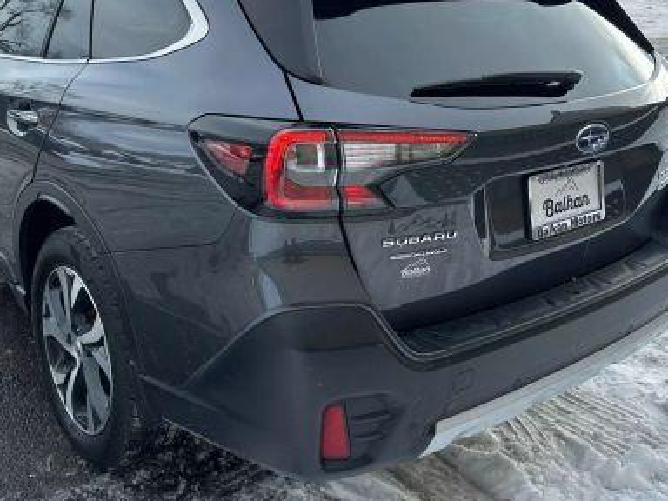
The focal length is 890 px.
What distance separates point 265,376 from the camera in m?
2.23

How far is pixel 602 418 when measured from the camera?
328 centimetres

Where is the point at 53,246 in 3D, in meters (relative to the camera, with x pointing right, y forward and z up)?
(-0.93, 2.92, 0.02)

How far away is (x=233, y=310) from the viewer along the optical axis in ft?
7.37

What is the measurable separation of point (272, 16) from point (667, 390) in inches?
86.8

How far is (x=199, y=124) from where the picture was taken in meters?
2.29

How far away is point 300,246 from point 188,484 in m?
1.21

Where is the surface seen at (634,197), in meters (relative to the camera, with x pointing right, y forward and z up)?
(0.97, 2.86, 0.17)

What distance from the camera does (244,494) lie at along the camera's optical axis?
2891mm

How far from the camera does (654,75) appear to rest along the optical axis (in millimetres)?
3034

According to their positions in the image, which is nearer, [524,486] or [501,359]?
[501,359]

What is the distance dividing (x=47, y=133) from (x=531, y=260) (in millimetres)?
1620

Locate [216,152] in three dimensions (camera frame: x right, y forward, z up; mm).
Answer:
(-299, 2242, 251)

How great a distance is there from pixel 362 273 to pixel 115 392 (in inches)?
40.1

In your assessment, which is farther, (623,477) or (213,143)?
(623,477)

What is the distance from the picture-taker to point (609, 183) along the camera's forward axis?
2737mm

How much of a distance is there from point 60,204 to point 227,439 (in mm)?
983

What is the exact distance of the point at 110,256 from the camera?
2633 millimetres

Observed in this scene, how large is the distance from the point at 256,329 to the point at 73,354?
109 centimetres

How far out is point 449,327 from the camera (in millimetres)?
2371
